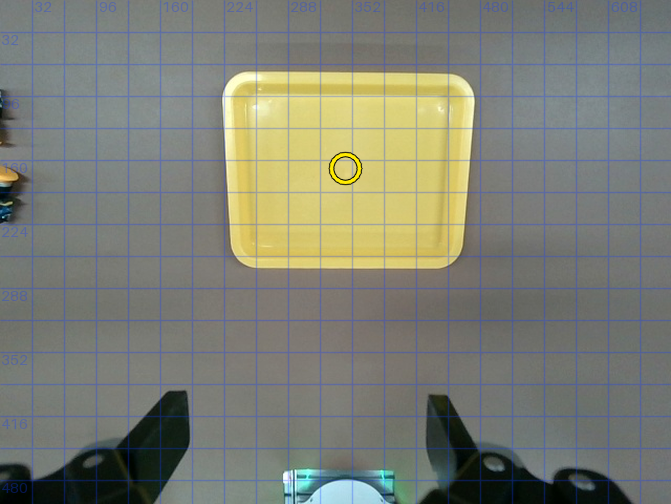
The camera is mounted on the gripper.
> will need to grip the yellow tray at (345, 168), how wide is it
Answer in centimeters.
33.3
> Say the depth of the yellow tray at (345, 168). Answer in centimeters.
58.2
